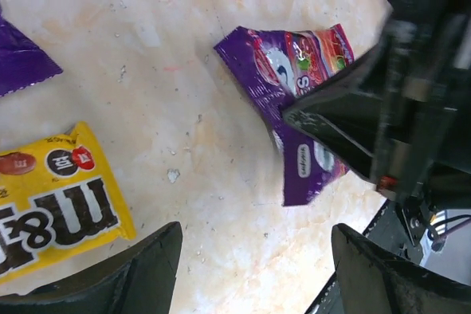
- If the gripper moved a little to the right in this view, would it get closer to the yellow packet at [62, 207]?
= no
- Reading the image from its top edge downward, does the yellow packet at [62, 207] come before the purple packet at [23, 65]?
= no
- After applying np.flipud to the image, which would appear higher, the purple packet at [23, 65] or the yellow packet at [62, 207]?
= the yellow packet
